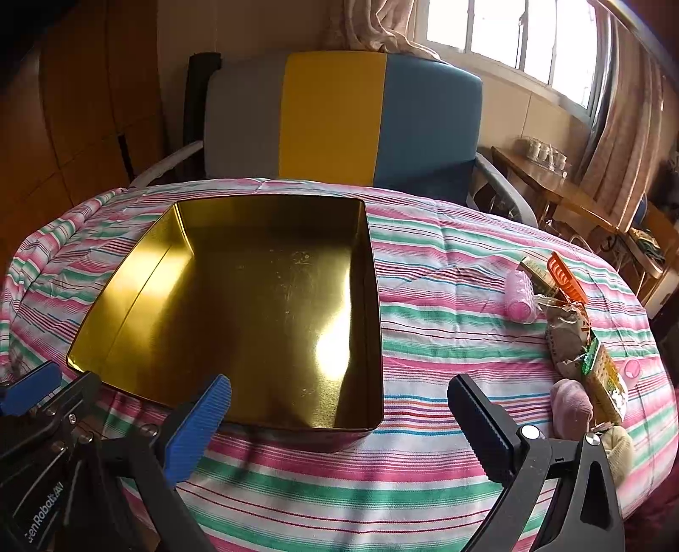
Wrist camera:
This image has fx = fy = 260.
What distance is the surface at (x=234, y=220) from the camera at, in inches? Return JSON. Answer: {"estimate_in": 13.2}
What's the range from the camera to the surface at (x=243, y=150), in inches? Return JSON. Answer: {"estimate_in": 35.3}
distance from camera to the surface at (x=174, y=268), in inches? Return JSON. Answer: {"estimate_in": 11.3}
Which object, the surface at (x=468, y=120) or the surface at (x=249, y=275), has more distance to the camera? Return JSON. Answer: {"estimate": "surface at (x=468, y=120)"}
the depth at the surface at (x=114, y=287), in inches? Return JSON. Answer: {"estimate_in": 8.0}
